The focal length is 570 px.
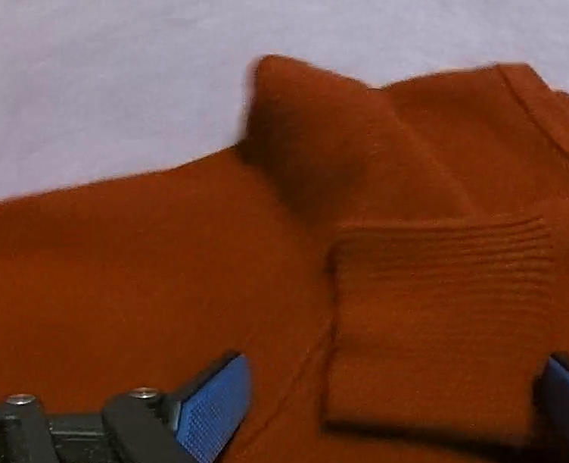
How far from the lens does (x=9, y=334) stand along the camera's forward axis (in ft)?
0.518

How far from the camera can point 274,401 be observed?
0.480 feet

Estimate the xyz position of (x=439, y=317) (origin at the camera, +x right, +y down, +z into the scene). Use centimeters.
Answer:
(4.3, 2.4, 15.4)

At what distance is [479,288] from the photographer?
157mm

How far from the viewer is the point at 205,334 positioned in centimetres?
16.3

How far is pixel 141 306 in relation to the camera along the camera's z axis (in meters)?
0.169

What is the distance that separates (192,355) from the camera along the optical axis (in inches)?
6.25

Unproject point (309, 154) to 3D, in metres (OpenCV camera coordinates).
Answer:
(0.008, -0.027, 0.196)

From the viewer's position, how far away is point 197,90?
24.6cm

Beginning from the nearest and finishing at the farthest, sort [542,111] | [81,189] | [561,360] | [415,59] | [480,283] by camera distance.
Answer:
[561,360], [480,283], [81,189], [542,111], [415,59]

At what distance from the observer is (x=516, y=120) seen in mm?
224

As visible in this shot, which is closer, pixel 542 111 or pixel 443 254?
pixel 443 254

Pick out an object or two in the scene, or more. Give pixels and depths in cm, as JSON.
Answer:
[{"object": "sweater", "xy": [104, 288], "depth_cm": 17.2}, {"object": "ribbed cuff", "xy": [436, 288], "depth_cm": 15.9}]

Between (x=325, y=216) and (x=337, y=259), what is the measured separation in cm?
2.0

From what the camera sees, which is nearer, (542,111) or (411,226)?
(411,226)

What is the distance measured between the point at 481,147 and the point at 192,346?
5.35 inches

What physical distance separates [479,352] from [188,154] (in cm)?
13.3

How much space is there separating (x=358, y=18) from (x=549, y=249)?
0.178m
